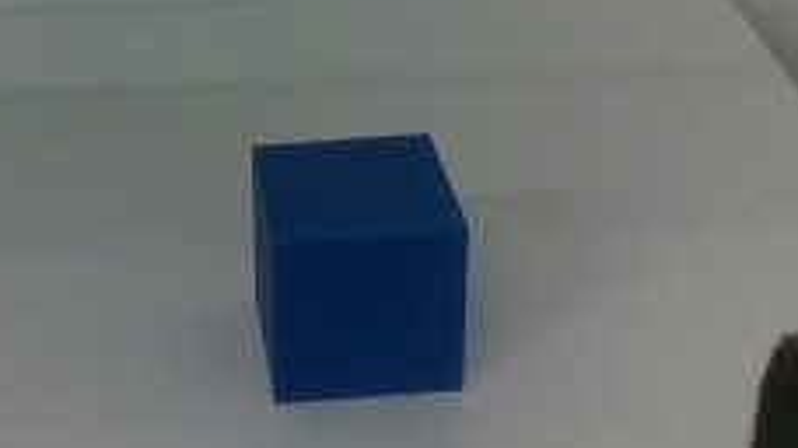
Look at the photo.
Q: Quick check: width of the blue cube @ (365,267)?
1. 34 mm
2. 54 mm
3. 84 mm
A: 2. 54 mm
